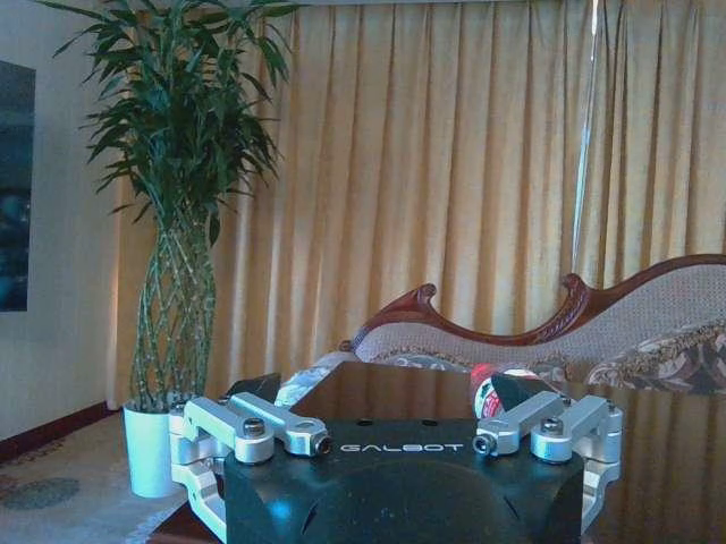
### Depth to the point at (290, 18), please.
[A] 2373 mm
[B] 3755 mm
A

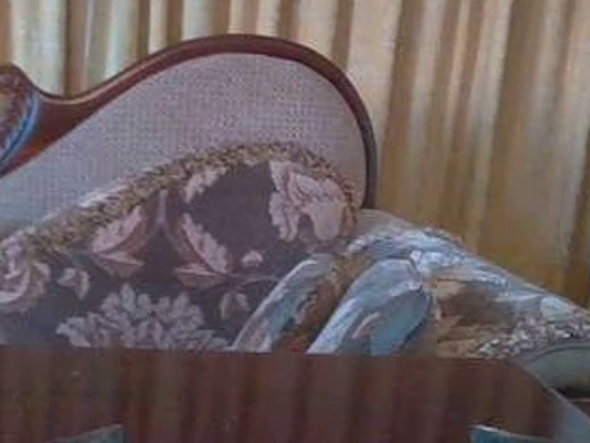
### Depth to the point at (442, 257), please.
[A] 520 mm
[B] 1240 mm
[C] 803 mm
B

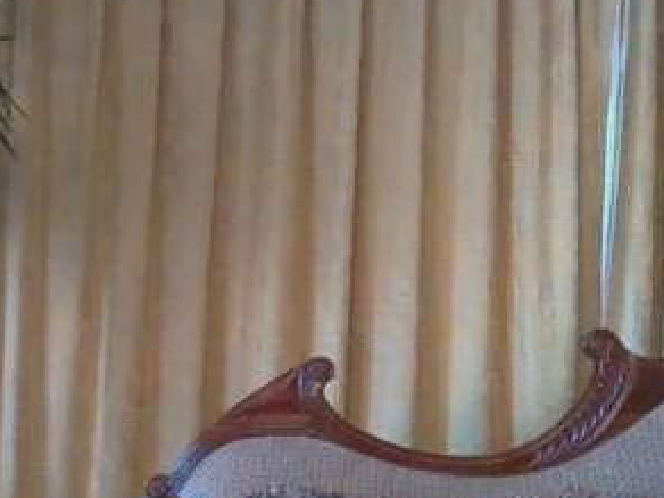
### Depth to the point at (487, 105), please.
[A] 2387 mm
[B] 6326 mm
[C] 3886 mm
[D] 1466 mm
A

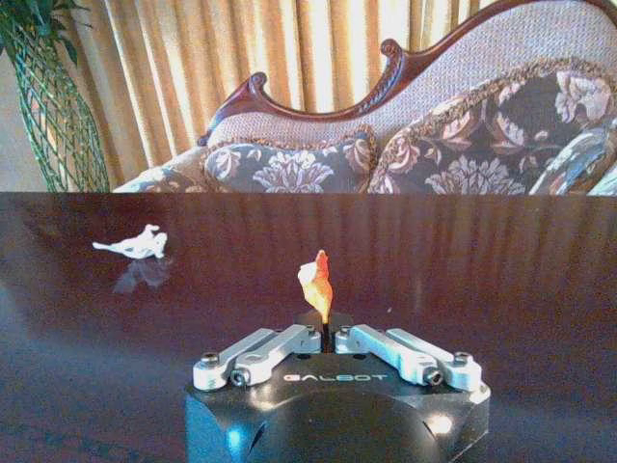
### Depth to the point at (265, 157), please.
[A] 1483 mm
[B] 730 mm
A

